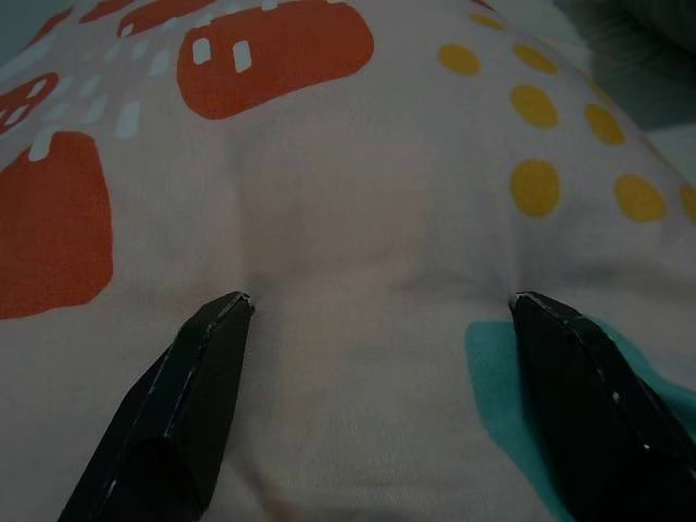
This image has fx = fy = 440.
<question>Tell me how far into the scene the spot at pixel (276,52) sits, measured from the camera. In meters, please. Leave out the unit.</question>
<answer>0.136</answer>
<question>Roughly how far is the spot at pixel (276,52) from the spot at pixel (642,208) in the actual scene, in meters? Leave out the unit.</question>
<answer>0.112</answer>
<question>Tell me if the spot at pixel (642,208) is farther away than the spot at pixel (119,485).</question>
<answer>yep</answer>
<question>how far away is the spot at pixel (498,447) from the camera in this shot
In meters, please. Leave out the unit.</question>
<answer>0.090</answer>
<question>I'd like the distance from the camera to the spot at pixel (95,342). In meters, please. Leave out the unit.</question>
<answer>0.099</answer>
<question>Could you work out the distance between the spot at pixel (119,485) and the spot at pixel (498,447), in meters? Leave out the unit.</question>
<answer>0.069</answer>
